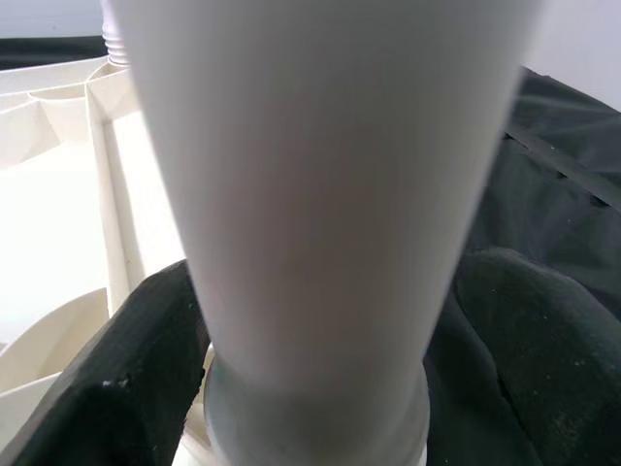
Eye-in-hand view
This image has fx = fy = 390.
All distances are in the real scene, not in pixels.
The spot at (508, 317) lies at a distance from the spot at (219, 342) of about 5.4 cm.
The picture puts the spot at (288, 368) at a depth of 6.1 cm.
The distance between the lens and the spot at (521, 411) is 7.3 cm.
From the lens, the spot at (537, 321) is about 6.8 cm away.
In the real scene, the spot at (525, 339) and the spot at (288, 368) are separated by 4.3 cm, point to point.
